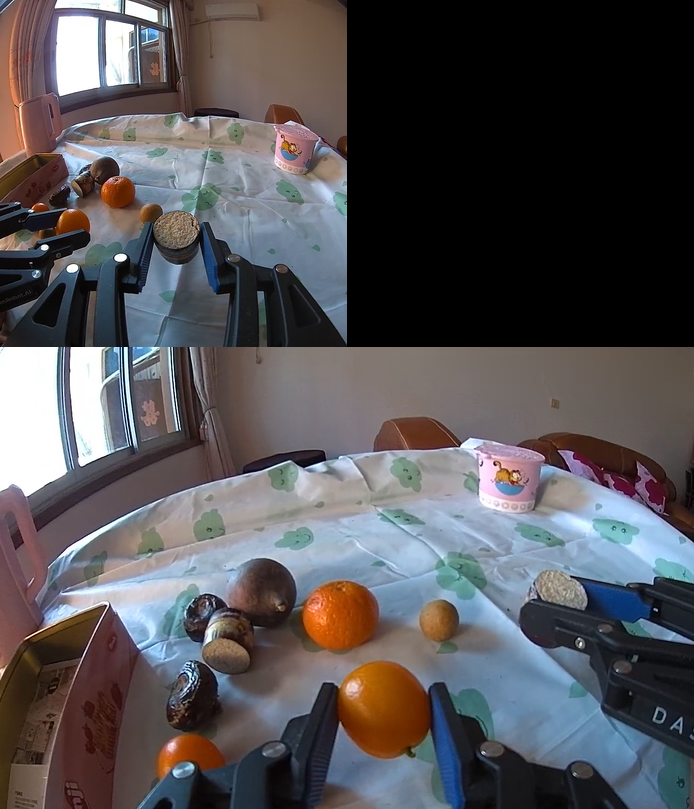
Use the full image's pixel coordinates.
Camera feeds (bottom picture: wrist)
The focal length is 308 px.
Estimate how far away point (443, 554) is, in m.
0.27
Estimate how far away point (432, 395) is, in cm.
196.0
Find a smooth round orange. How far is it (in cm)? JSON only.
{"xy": [384, 708], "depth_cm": 10.3}
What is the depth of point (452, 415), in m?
2.06
